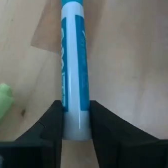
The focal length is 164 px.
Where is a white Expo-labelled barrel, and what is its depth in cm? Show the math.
Position in the image: (75, 73)
Opposite edges: (71, 1), (77, 139)
Size in the image = sqrt((77 - 71)^2 + (139 - 1)^2) = 138 px
Actual size ≈ 8.9 cm
Depth = focal length * actual size / size in the image = 164 * 8.9 / 138 = 10.6 cm
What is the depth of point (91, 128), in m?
0.09
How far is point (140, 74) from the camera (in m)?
0.12
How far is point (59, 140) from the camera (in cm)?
7.0
